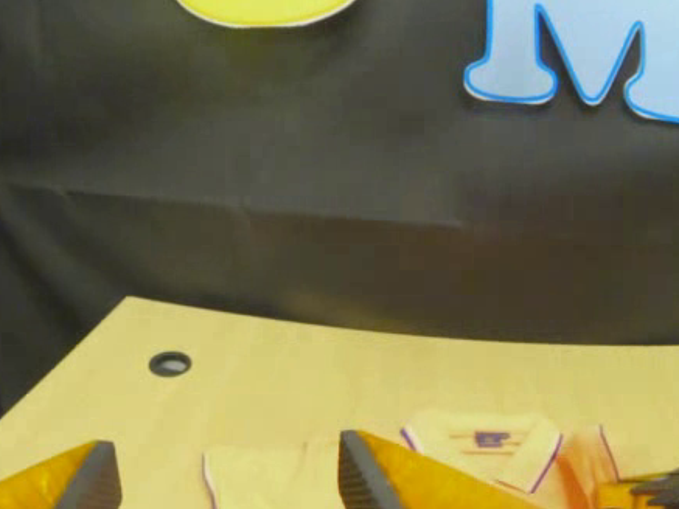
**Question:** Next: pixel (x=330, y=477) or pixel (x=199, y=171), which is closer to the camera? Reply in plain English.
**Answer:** Looks like pixel (x=330, y=477).

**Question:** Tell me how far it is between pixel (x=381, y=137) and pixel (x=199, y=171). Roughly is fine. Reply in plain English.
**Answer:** My estimate is 27 cm.

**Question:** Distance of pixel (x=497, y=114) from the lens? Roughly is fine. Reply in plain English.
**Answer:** The depth is 61 cm.

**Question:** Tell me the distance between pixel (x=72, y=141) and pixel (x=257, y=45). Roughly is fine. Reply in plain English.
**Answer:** Around 34 cm.

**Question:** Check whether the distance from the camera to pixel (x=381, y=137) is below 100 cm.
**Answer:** yes

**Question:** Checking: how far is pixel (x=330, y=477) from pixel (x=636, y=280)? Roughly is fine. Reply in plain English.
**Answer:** 55 cm

